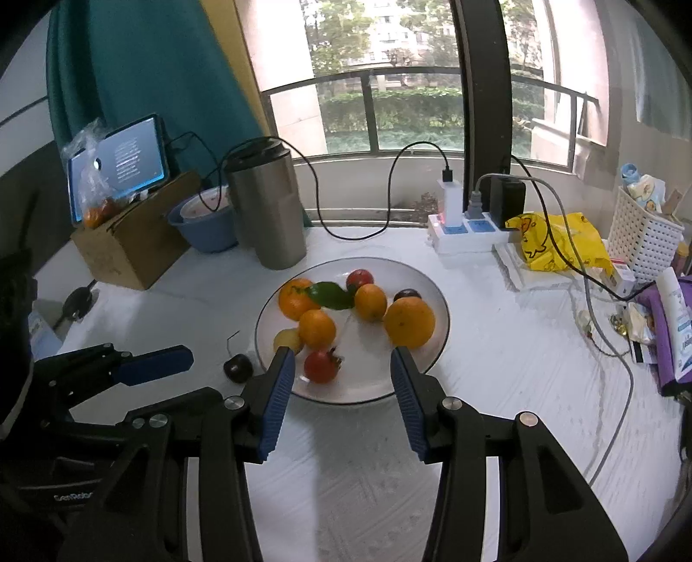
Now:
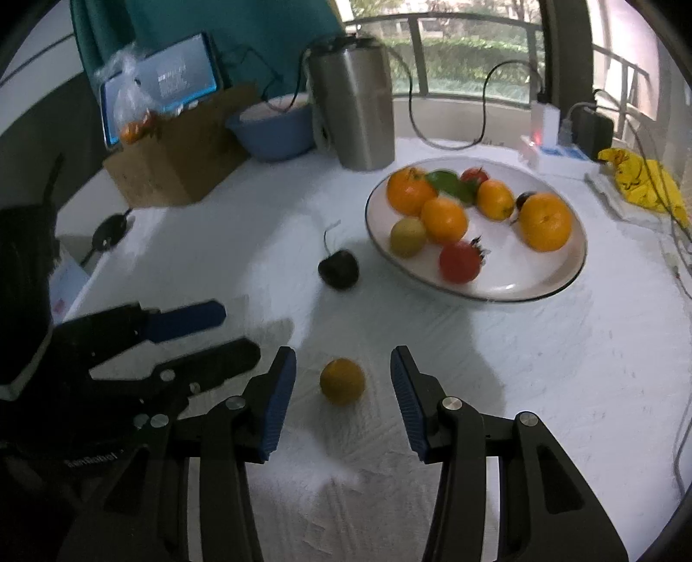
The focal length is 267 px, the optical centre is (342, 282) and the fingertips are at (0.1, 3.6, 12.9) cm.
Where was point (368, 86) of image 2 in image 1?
[275, 196]
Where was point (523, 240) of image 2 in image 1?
[391, 339]
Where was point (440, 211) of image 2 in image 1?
[311, 324]
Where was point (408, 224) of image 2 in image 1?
[286, 334]
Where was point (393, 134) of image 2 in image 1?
[302, 233]
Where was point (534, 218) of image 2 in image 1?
[392, 323]
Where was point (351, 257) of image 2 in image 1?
[246, 360]
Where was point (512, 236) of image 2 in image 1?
[384, 335]
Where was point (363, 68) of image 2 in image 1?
[271, 179]
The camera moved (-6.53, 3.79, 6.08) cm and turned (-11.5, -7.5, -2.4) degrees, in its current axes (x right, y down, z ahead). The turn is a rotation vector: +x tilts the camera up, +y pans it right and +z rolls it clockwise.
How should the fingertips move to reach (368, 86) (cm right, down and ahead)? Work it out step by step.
Same point in image 1: (275, 196)
Lens distortion: too large to triangulate
Depth by eye ≈ 21.6 cm
Right of the camera ≈ 2.6 cm
Down from the camera ≈ -19.8 cm
From the fingertips = (right, down, depth) - fingertips = (2.6, -19.8, 21.6) - (0.1, 3.6, 12.9) = (2.5, -23.4, 8.7) cm
Between the fingers? no
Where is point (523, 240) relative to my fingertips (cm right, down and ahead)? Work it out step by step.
Same point in image 1: (391, 339)
Lens distortion: too large to triangulate
Depth by eye ≈ 17.3 cm
Right of the camera ≈ 14.3 cm
Down from the camera ≈ -3.3 cm
From the fingertips = (right, down, depth) - fingertips = (14.3, -3.3, 17.3) - (0.1, 3.6, 12.9) = (14.2, -6.9, 4.4) cm
Between the fingers? no
